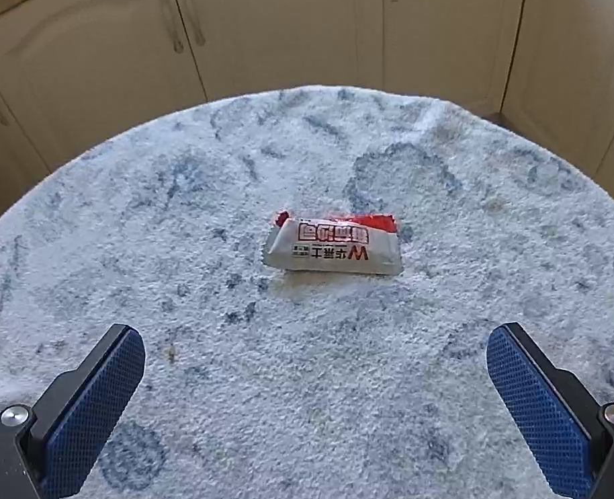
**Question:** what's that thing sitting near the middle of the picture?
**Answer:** it's a small wrapped packet, mostly white with red parts and printed characters.

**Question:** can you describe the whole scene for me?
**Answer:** a rounded surface covered with a fuzzy white and blue-grey cloth has one small wrapped item on it. two gripper fingers with blue pads reach in from the lower left and right, and there are cream cabinets behind.

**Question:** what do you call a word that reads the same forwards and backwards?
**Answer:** a palindrome

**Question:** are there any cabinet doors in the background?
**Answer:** yes, there are cream-colored cabinet doors at the back.

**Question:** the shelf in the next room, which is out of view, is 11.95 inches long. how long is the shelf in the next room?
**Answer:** the shelf in the next room is 11.95 inches long.

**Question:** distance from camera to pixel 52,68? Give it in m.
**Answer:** Pixel 52,68 sits about 0.635 m away.

